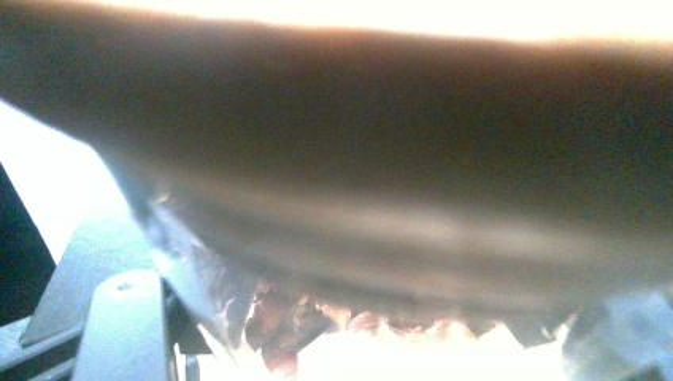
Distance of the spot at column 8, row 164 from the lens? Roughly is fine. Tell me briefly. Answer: Approximately 1017 millimetres.
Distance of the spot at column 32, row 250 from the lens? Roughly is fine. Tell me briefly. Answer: Approximately 1090 millimetres.
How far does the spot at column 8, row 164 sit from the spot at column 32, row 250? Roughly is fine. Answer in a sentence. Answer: It's about 277 millimetres.
